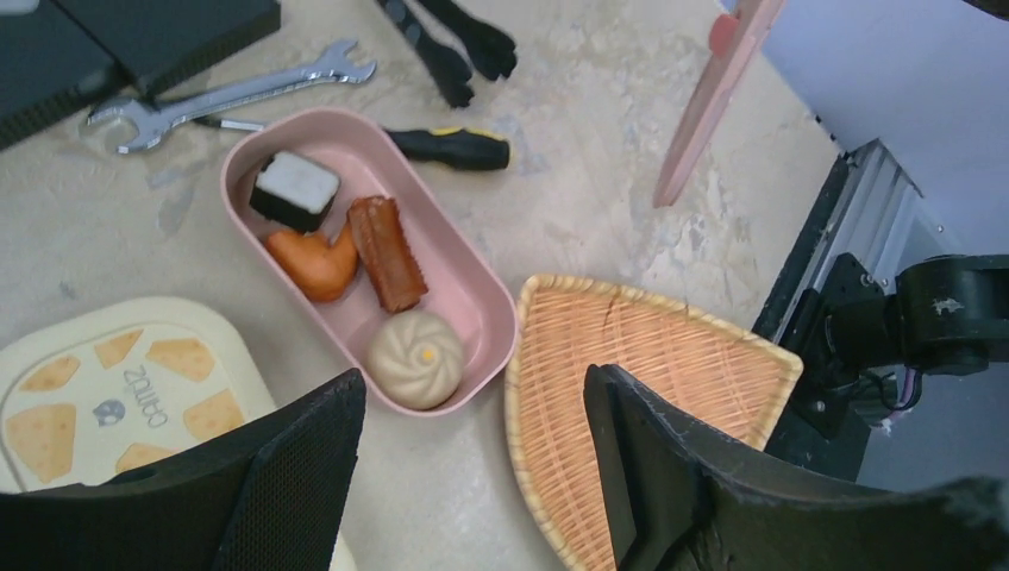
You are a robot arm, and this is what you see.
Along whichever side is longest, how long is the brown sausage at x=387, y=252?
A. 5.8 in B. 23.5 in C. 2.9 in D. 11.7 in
C
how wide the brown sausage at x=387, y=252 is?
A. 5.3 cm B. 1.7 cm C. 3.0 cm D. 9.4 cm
C
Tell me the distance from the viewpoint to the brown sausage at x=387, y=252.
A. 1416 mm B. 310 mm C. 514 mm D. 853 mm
B
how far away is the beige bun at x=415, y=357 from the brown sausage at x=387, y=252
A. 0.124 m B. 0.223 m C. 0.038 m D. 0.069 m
D
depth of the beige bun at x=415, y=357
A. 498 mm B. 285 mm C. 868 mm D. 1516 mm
B
